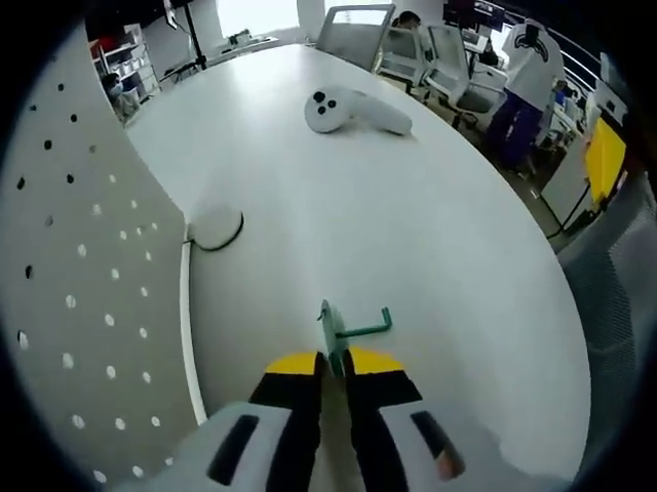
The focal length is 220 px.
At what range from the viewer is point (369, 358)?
9.0 cm

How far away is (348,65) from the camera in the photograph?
1.476 feet

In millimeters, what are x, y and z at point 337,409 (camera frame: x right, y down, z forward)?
(3, 95, 105)

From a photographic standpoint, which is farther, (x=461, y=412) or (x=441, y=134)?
(x=441, y=134)

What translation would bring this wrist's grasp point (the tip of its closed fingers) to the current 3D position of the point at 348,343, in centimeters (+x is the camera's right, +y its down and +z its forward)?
(1.3, 0.7, 0.1)

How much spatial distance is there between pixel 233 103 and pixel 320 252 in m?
0.407

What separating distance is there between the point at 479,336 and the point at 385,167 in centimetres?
17.4

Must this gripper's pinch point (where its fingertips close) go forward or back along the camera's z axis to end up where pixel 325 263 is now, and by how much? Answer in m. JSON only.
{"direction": "forward", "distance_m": 0.029}

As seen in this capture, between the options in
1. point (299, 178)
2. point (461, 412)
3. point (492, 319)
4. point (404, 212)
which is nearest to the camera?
point (461, 412)

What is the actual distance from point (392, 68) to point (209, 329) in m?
2.133

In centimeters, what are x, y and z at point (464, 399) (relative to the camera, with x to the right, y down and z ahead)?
(8.8, 9.9, 9.9)

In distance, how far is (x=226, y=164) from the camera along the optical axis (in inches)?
8.76

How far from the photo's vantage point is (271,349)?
0.125 metres

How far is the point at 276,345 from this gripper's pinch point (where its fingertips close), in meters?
0.034

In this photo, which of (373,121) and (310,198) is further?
(373,121)

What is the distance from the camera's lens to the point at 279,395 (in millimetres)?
64

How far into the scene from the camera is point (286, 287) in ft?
0.480

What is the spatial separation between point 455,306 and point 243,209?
0.191 metres

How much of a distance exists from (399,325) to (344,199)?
111mm

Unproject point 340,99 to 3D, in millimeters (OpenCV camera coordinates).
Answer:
(10, -176, 209)

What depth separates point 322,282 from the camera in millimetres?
147

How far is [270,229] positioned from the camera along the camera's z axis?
0.561ft

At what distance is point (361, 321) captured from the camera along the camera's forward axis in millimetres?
132

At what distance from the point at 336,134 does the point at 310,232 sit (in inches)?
5.72

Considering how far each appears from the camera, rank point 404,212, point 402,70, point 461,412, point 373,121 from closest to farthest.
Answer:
point 461,412 < point 404,212 < point 373,121 < point 402,70

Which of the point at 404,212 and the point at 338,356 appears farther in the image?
the point at 404,212

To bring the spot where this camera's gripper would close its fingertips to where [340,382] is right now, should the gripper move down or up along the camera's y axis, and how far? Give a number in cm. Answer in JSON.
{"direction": "down", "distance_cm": 2.9}
